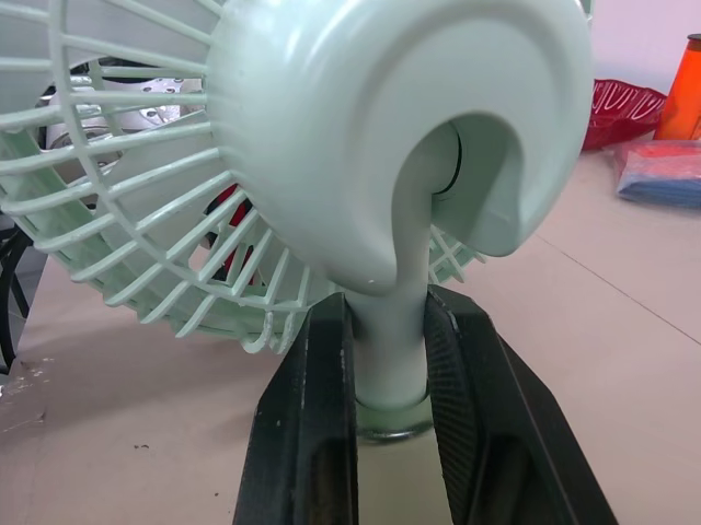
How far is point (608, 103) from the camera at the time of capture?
0.58 m

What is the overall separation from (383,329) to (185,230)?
0.04 metres

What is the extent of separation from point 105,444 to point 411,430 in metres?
0.18

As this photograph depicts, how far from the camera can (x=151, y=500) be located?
0.608ft

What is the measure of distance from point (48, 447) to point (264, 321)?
0.19m

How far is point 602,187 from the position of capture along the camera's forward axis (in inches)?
16.66

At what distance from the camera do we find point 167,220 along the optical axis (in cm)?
7.6

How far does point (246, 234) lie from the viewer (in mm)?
84

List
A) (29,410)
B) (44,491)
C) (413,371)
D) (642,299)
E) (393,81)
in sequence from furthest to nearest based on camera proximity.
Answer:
(642,299), (29,410), (44,491), (413,371), (393,81)

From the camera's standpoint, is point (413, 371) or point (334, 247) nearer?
point (334, 247)

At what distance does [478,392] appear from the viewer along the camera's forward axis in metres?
0.06

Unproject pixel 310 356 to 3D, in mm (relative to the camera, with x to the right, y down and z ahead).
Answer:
(-7, 15, 69)

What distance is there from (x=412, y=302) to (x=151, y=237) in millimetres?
50

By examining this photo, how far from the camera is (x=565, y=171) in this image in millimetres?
65

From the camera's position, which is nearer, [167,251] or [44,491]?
[167,251]

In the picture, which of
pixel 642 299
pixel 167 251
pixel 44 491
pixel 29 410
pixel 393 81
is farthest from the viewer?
pixel 642 299

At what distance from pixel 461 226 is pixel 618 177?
425mm

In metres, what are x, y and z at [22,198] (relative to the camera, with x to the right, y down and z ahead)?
(-0.054, -0.011, 0.070)

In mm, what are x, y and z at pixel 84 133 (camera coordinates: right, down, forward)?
(-41, -20, 66)

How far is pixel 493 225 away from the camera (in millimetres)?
70

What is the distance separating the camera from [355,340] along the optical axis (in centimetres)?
9.2

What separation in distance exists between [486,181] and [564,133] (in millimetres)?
13

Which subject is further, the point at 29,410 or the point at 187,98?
the point at 29,410
